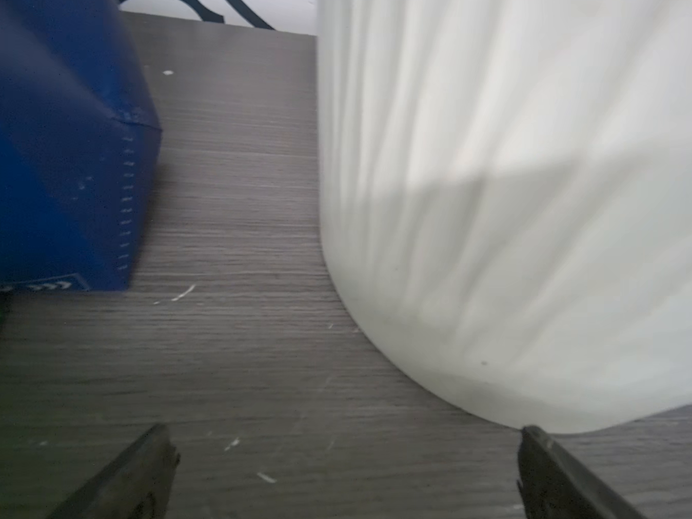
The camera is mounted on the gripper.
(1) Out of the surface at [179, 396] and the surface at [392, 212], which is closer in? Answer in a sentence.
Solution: The surface at [392, 212] sits closer.
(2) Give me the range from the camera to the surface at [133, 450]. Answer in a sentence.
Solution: The surface at [133, 450] sits about 8.6cm away.
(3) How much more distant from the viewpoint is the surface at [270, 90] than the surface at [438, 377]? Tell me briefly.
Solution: Roughly 15.7cm.
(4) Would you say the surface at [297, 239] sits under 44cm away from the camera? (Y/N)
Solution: Y
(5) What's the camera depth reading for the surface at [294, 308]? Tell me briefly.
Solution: Depth: 17.5cm.
